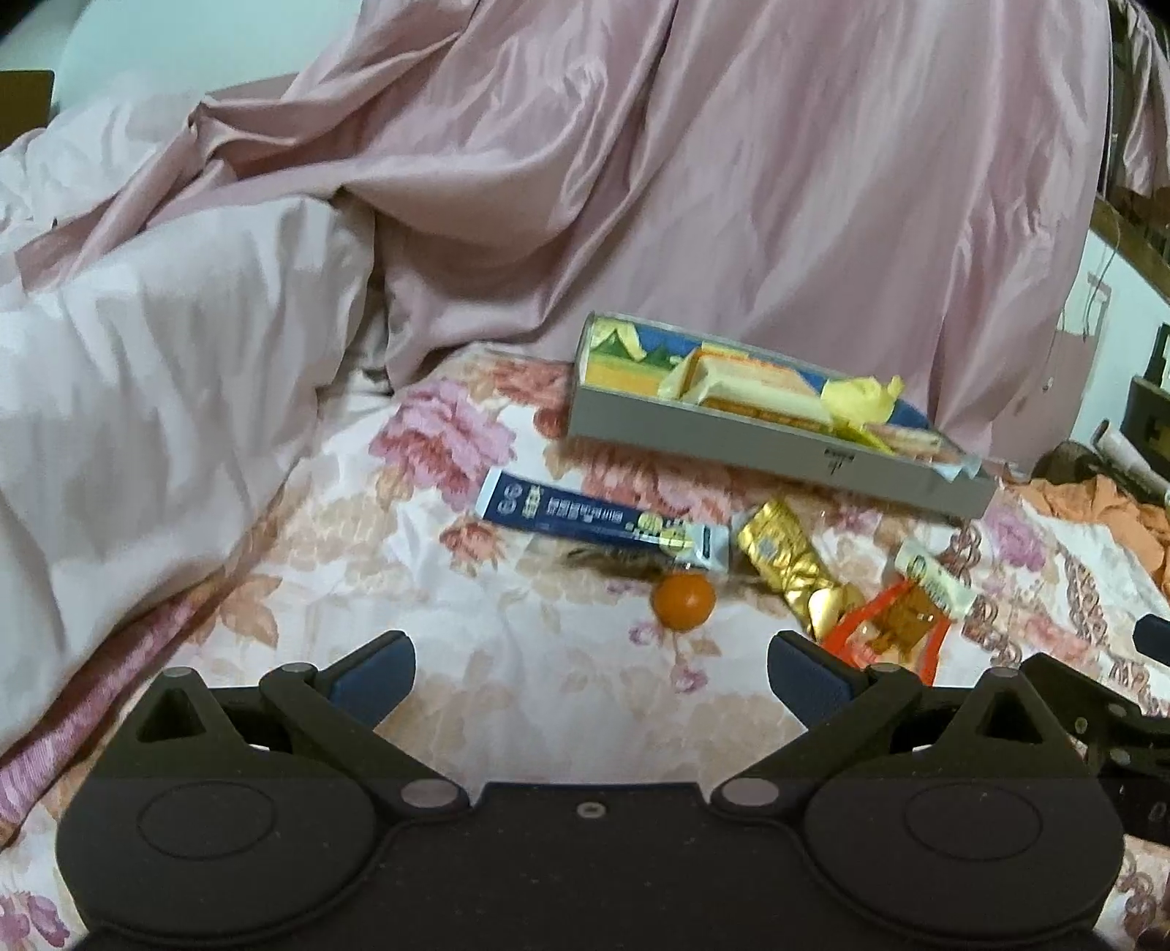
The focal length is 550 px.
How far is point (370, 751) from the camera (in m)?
0.066
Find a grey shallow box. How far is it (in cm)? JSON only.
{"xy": [738, 438], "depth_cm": 33.5}
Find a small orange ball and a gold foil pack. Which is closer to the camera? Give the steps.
Small orange ball: at (682, 600), depth ≈ 30.1 cm
Gold foil pack: at (786, 563), depth ≈ 33.4 cm
Comparison: 30.1 < 33.4
Closer to the camera: small orange ball
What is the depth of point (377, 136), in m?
0.427
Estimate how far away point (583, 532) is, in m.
0.348
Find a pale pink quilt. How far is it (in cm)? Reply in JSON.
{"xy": [146, 410], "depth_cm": 17.4}
